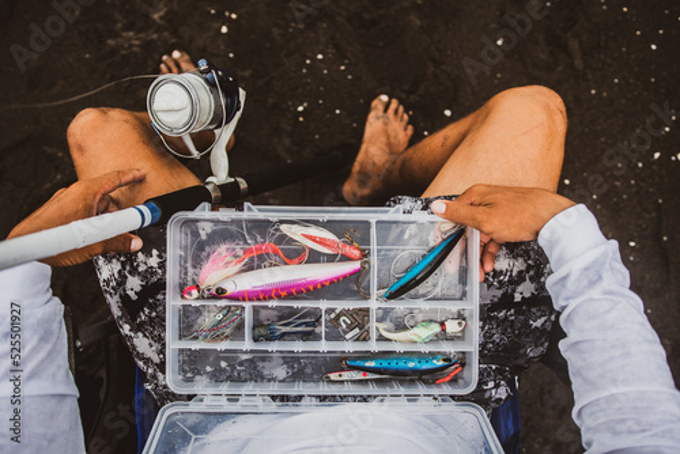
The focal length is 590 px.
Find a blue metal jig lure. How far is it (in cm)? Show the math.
Position in the image: (425, 267)
Endpoints: (384, 298), (464, 230)
Size in the image = sqrt((464 - 384)^2 + (298 - 230)^2) = 105 px
True size ≈ 9.4 cm
Depth = focal length * true size / size in the image = 590 * 9.4 / 105 = 52.8 cm
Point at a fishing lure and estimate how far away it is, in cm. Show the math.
Position in the image: (284, 280)
Endpoints: (207, 292), (366, 265)
Size in the image = sqrt((366 - 207)^2 + (292 - 265)^2) = 161 px
True size ≈ 14.2 cm
Depth = focal length * true size / size in the image = 590 * 14.2 / 161 = 52.0 cm
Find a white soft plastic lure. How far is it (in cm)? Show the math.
Position in the image: (423, 330)
Endpoints: (382, 335), (464, 326)
Size in the image = sqrt((464 - 382)^2 + (335 - 326)^2) = 82 px
True size ≈ 7.5 cm
Depth = focal length * true size / size in the image = 590 * 7.5 / 82 = 54.0 cm
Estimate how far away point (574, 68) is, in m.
0.809
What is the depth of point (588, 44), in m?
0.809
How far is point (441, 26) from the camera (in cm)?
80.5
